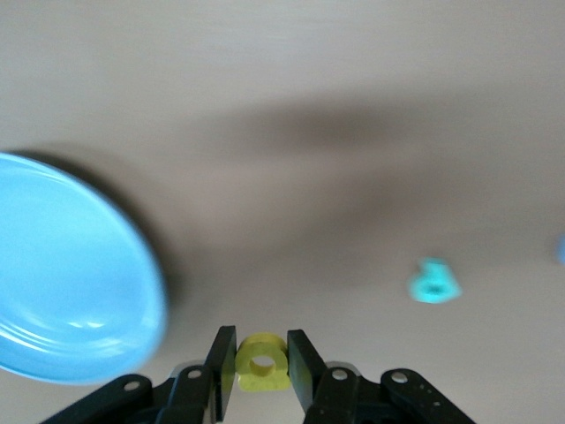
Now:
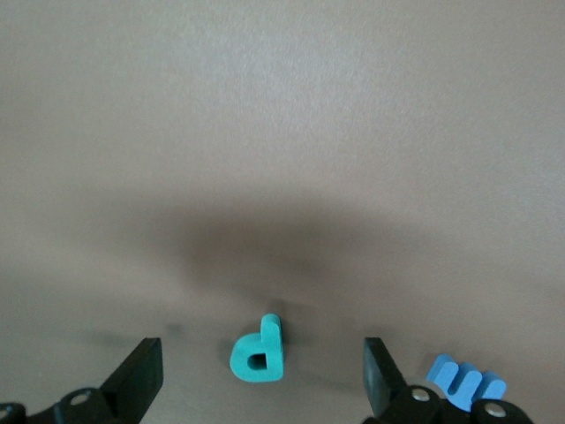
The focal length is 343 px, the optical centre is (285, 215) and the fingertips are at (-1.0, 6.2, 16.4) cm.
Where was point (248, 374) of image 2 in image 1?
[435, 299]
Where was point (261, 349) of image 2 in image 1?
[435, 282]
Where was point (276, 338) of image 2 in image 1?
[446, 273]
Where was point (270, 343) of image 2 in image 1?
[440, 277]
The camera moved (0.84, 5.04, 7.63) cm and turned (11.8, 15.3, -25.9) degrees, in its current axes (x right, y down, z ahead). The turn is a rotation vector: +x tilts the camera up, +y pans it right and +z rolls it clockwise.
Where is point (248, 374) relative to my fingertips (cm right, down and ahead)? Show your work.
In image 1: (435, 299)
Lens distortion: too large to triangulate
Estimated depth ~ 16.5 cm
Right of the camera = (x - centre x) * depth / focal length = (248 - 285) * 16.5 / 343 = -1.8 cm
Down from the camera = (y - centre y) * depth / focal length = (374 - 215) * 16.5 / 343 = 7.6 cm
Offset = (right, down, depth) - fingertips = (-1.8, 7.6, 16.5) - (-1.0, 6.2, 16.4) = (-0.8, 1.4, 0.1) cm
Between the fingers? maybe
